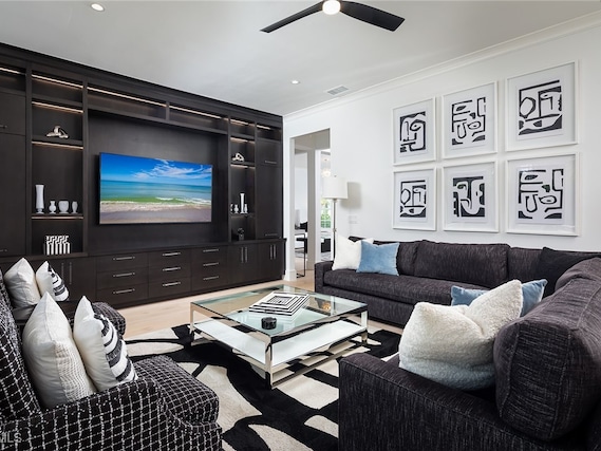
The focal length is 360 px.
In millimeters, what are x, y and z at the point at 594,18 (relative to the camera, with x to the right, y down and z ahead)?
(2551, -1802, 3198)

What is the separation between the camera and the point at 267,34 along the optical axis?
3.32 metres

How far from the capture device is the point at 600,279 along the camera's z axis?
1.76 metres

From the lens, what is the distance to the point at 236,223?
5951 millimetres

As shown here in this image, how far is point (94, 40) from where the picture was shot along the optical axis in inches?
134

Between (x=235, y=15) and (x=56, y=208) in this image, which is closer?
(x=235, y=15)

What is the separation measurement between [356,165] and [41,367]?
15.1 feet

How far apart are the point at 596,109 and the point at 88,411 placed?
4.23 metres

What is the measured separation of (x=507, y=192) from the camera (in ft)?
12.4

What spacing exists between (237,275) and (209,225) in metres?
0.91

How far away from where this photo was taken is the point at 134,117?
4.50 meters

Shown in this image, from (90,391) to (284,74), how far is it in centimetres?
399

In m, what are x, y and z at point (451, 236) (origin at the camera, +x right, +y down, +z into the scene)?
(1.76, 0.12, 4.22)

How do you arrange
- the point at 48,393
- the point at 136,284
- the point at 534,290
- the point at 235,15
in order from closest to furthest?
1. the point at 48,393
2. the point at 534,290
3. the point at 235,15
4. the point at 136,284

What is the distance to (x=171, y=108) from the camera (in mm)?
5008

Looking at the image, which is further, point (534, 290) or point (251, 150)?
point (251, 150)

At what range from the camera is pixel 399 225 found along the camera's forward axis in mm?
4653

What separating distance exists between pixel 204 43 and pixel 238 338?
282 centimetres

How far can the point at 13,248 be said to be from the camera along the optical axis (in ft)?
11.6

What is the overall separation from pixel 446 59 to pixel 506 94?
762 mm

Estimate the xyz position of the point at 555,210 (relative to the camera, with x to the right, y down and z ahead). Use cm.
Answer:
(241, -14, 347)

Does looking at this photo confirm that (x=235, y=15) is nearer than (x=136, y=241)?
Yes

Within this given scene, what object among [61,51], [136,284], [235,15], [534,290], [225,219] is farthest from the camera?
[225,219]
